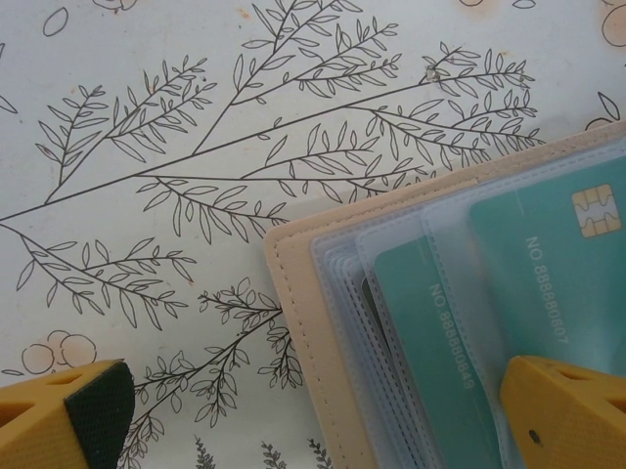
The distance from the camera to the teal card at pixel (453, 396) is 9.3 cm.
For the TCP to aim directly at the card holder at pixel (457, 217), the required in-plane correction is 3.3 cm to the right and 3.6 cm up.
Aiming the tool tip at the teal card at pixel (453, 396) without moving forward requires 3.3 cm to the right and 0.4 cm down.
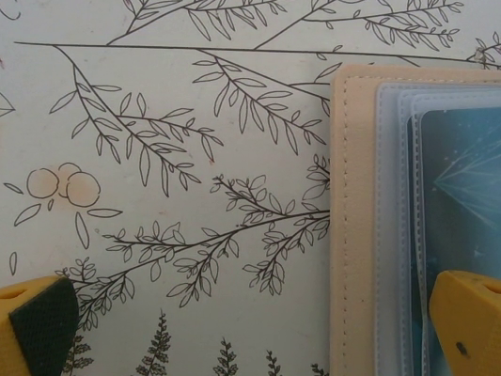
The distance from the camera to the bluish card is 9.1 cm.
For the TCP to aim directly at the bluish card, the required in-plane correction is 5.8 cm to the right and 3.2 cm up.
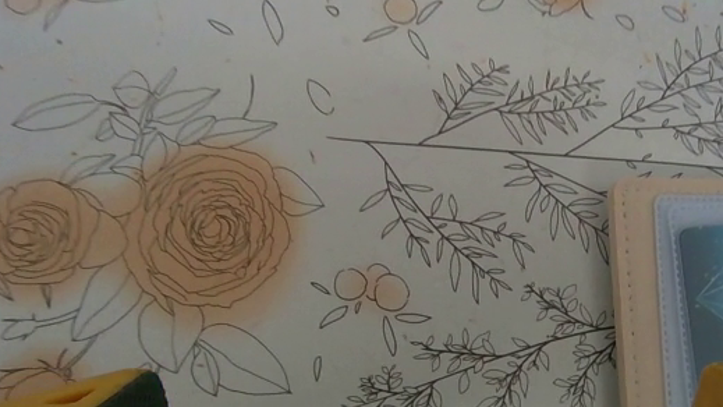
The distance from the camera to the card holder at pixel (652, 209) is 15.1 cm.
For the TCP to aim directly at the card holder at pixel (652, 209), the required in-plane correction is 6.3 cm to the right and 0.2 cm up.
